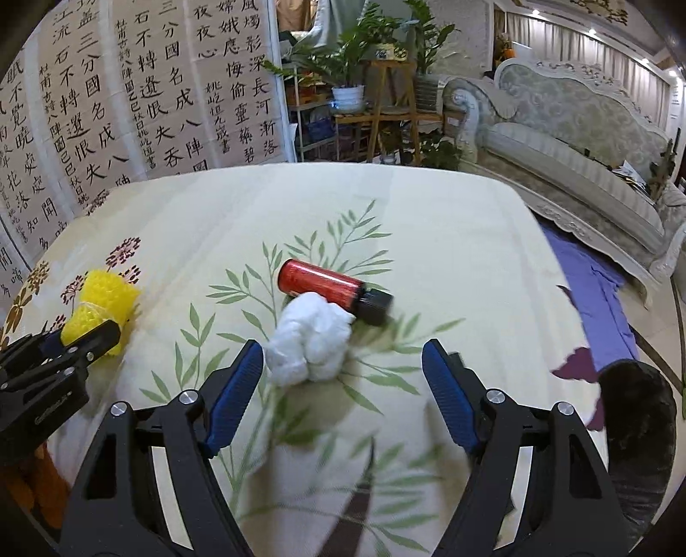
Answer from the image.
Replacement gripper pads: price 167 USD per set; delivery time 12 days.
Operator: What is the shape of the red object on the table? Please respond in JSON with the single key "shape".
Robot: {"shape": "cylindrical"}
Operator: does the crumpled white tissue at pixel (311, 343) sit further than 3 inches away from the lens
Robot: Yes
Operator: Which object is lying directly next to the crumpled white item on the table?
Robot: A red cylinder with a black end
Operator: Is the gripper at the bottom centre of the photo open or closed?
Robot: The gripper is open.
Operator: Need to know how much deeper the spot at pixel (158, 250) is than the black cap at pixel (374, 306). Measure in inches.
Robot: 3.0
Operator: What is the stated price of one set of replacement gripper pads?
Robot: 167 USD
